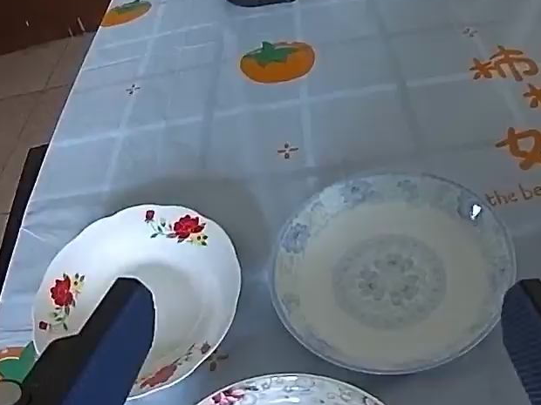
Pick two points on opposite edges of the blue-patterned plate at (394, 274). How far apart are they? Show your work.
Real size ≈ 17.5 cm
Opposite edges: (272, 274), (516, 274)
Size in pixels = 516 - 272 = 244 px
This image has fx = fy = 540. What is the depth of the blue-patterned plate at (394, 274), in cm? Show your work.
Depth = focal length * real size / size in pixels = 540 * 17.5 / 244 = 38.7 cm
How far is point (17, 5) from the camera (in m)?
2.46
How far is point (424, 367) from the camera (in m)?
0.31
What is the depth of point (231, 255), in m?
0.40
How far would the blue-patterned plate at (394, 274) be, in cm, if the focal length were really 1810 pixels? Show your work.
Depth = focal length * real size / size in pixels = 1810 * 17.5 / 244 = 129.8 cm
